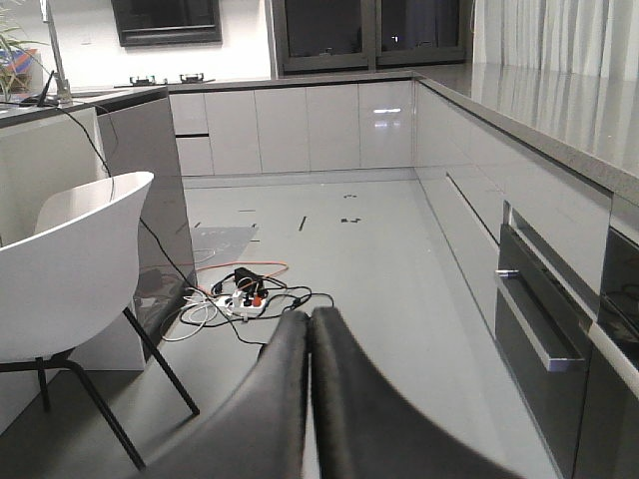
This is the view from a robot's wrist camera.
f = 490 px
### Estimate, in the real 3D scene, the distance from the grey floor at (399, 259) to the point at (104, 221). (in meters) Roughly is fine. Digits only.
1.4

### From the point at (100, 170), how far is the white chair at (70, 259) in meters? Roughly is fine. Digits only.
0.7

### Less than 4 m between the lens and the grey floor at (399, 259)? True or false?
True.

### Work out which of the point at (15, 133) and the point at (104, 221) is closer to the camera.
point at (104, 221)

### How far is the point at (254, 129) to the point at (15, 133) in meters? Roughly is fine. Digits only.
2.2

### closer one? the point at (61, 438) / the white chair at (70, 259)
white chair at (70, 259)

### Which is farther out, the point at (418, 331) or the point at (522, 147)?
point at (418, 331)

